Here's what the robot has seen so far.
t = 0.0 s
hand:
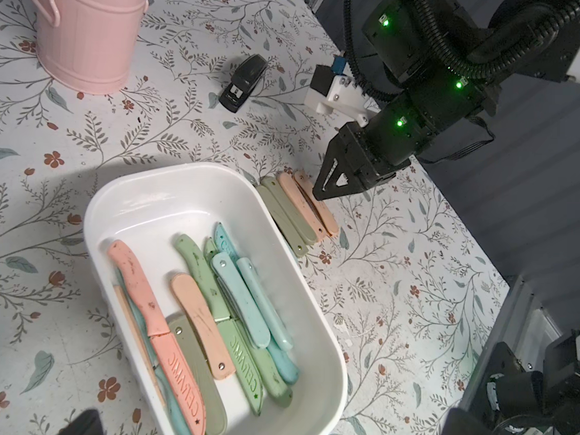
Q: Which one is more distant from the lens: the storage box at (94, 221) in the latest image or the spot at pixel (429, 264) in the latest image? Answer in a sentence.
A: The spot at pixel (429, 264) in the latest image is more distant.
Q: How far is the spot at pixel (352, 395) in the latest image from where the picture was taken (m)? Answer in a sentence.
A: Its depth is about 0.376 m.
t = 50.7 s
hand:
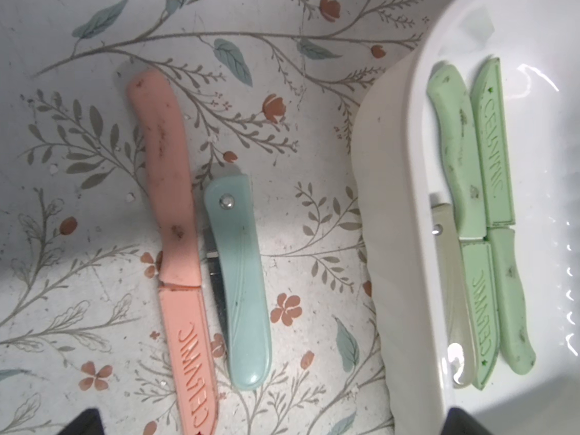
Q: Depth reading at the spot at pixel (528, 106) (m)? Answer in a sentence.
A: I'd say 0.209 m.
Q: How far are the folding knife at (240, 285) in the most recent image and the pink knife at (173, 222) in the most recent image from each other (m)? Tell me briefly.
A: 0.040 m
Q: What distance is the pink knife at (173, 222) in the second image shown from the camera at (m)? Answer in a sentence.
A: The camera is 0.145 m from the pink knife at (173, 222) in the second image shown.
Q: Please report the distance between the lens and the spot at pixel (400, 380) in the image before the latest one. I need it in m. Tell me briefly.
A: Around 0.423 m.
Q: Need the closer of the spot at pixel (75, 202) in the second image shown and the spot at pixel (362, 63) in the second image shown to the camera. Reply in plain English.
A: Should be the spot at pixel (75, 202) in the second image shown.
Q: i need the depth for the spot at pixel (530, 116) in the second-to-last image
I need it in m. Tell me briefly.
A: Approximately 0.628 m.
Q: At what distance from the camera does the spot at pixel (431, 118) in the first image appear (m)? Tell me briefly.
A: Around 0.344 m.
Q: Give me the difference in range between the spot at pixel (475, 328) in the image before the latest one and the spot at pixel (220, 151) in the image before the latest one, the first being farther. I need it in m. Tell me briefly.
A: Around 0.124 m, I think.
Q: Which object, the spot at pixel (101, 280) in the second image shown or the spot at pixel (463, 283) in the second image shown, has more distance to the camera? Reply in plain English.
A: Probably the spot at pixel (463, 283) in the second image shown.
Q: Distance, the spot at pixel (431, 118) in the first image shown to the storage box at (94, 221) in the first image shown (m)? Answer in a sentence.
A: It comes to 0.311 m.
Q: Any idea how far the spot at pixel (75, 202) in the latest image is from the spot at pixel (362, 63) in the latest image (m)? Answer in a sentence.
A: My estimate is 0.148 m.
